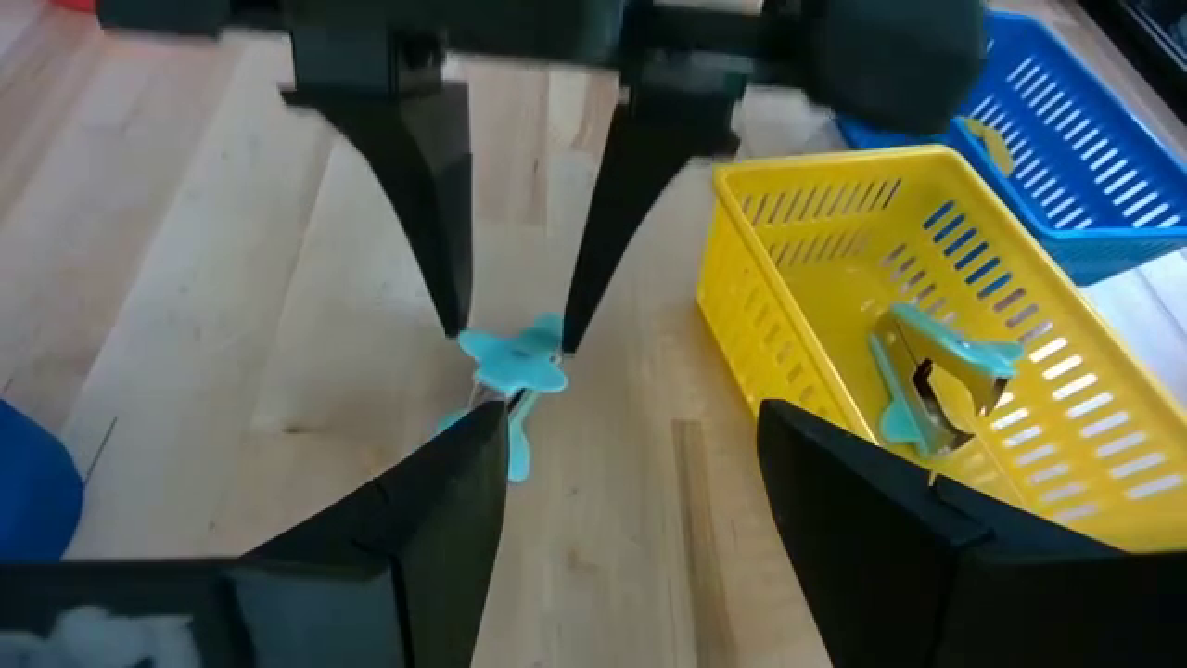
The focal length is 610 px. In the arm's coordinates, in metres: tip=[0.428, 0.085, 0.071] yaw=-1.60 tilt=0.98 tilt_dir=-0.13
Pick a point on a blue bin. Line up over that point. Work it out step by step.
Blue bin: pixel (1095, 188)
Going straight down, the gripper lands at: (584, 554)
Gap right in the picture ≈ 0.243 m
Gap up in the picture ≈ 0.173 m
Picture right, in the arm's axes = (cos(yaw), sin(yaw)) = (cos(-1.60), sin(-1.60)) = (-0.029, -1.000)
Picture up, in the arm's axes = (-sin(yaw), cos(yaw)) = (1.000, -0.029)
Move = gap right × picture right + gap up × picture up = 0.243 × (-0.029, -1.000) + 0.173 × (1.000, -0.029) = (0.166, -0.248) m
Target = tip + move = (0.428, 0.085) + (0.166, -0.248) = (0.594, -0.163) m
Length of the move = √(0.166² + (-0.248)²) = 0.298 m
Lined up before the move (within 0.02 m)? 0.298 ≥ 0.02, so no
